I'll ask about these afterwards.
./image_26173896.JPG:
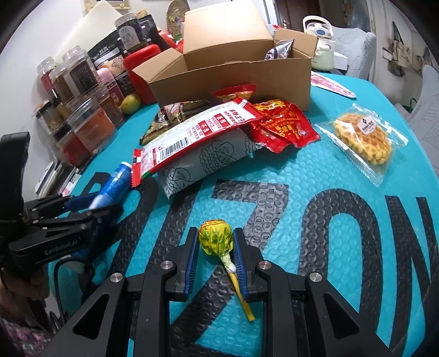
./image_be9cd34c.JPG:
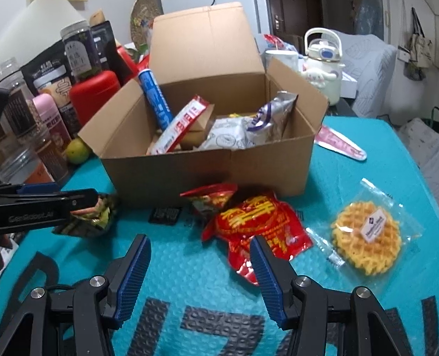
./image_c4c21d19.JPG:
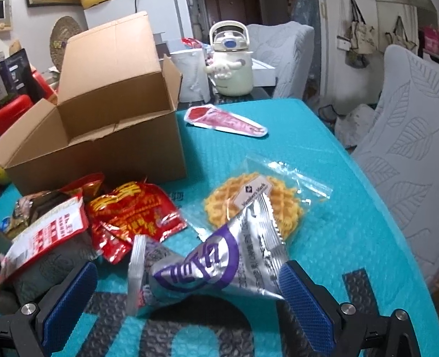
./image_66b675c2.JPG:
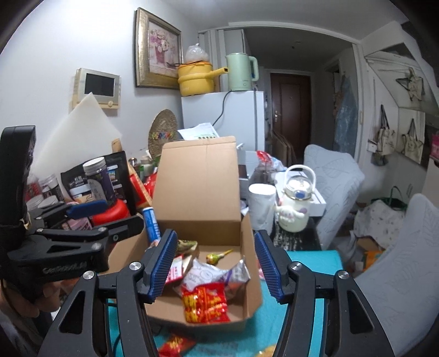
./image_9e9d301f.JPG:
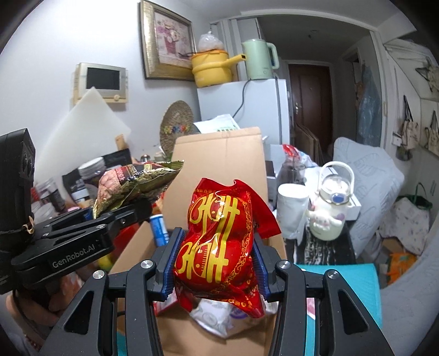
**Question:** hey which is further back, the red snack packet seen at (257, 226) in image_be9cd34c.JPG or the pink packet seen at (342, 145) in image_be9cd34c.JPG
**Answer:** pink packet

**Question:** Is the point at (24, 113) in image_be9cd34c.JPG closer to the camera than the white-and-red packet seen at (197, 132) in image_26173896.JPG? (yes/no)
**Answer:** no

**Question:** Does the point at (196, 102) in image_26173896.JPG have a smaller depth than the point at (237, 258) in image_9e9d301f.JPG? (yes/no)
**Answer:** no

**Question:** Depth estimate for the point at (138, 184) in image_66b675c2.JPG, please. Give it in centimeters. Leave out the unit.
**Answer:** 43.4

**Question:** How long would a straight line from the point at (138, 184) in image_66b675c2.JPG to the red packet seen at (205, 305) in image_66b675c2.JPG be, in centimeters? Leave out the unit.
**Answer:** 34.7

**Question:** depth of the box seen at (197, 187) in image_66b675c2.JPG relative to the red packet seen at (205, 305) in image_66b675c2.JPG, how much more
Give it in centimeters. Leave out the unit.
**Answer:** 19.3

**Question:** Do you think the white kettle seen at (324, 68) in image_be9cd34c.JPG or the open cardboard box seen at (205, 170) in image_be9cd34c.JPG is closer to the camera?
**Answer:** open cardboard box

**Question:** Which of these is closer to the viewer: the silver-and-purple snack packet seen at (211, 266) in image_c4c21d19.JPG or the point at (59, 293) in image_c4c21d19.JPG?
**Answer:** point at (59, 293) in image_c4c21d19.JPG

